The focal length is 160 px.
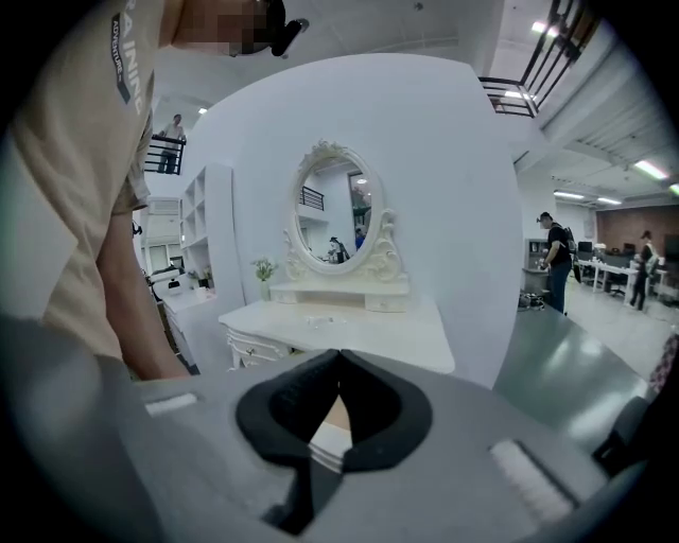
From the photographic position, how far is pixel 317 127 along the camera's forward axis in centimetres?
76.7

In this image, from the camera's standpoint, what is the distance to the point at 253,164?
1063 mm

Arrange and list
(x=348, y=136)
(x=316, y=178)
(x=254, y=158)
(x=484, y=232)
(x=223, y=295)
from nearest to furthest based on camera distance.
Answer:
(x=484, y=232)
(x=348, y=136)
(x=316, y=178)
(x=254, y=158)
(x=223, y=295)

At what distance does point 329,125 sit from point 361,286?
0.922 metres

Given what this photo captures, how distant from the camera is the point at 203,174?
42.12 inches

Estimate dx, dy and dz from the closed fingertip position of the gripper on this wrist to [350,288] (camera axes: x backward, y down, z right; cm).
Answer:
(-60.9, 3.2, 5.2)

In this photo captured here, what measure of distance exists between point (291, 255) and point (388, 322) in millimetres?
690

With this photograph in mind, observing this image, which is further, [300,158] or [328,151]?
[300,158]

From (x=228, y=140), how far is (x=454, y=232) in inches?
84.48

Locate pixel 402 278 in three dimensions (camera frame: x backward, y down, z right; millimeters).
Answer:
(-710, 38, 285)

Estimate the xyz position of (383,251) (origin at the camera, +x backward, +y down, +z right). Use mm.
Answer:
(-722, -85, 198)

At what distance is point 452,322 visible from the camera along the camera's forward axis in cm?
65.2

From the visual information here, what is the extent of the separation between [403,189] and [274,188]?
827 mm

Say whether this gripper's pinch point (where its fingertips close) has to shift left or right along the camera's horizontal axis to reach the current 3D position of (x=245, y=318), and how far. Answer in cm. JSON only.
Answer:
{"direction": "left", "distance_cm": 46.3}

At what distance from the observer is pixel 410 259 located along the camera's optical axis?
0.702 m

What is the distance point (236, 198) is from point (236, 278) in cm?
72.2

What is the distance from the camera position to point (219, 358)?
3.608 feet

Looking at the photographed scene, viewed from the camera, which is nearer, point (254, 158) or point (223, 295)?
point (254, 158)

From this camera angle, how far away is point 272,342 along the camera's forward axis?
54.0cm

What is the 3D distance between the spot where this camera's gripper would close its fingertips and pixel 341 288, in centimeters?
62.5

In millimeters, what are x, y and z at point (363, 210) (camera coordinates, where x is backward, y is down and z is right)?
(-761, -296, 112)

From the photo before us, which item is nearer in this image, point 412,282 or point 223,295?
point 412,282

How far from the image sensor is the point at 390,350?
1.324 ft

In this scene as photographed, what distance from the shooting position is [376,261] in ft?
2.431

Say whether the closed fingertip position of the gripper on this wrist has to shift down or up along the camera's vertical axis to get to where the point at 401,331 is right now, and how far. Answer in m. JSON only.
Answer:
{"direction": "down", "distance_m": 0.149}

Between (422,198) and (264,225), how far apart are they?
1012mm

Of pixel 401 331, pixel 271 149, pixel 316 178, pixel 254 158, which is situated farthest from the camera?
pixel 254 158
